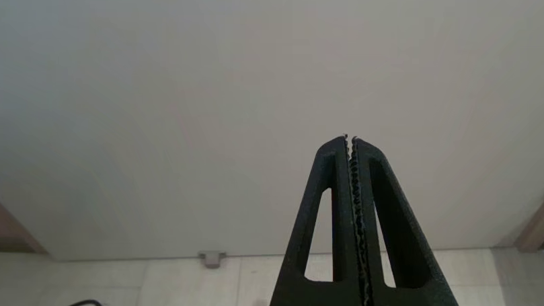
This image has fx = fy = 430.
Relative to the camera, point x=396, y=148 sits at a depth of 60.0 centimeters.
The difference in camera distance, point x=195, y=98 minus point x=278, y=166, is -9.4 centimeters.
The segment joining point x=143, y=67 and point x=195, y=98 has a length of 7.0 centimeters.
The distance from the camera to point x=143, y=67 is 51.1 centimeters.
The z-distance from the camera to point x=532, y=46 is 45.8 centimeters.
